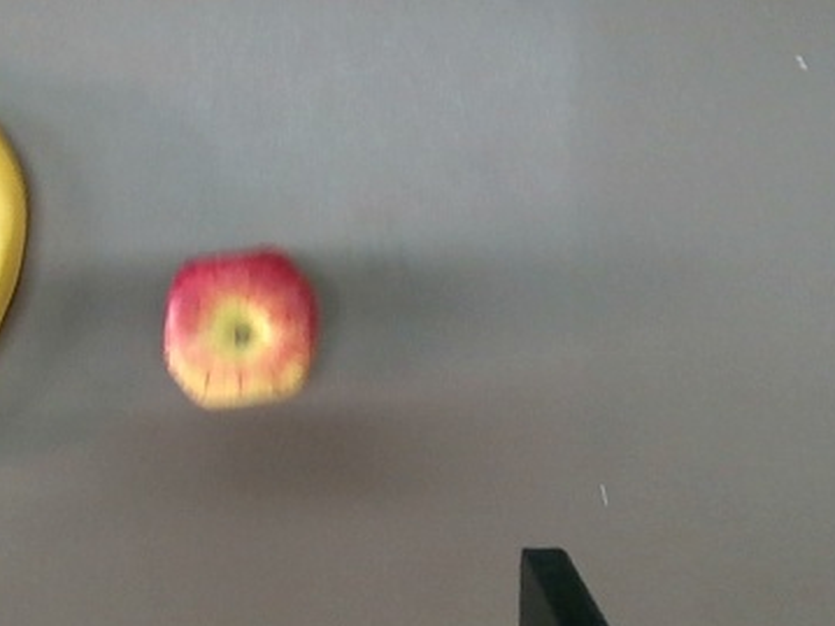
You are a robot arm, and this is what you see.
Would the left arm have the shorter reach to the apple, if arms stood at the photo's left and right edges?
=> yes
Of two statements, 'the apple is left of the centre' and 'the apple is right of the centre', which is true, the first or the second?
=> the first
